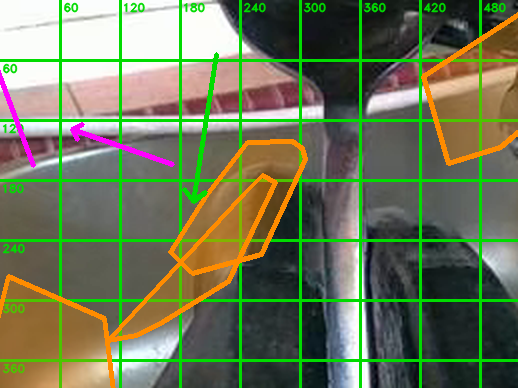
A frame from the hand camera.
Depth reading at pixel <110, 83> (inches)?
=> 19.3
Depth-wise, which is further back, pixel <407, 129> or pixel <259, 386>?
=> pixel <407, 129>
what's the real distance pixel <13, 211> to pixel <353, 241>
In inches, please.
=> 13.6
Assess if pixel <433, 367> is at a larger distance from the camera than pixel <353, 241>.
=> no
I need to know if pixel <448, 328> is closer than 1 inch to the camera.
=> no
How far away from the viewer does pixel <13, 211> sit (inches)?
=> 16.1
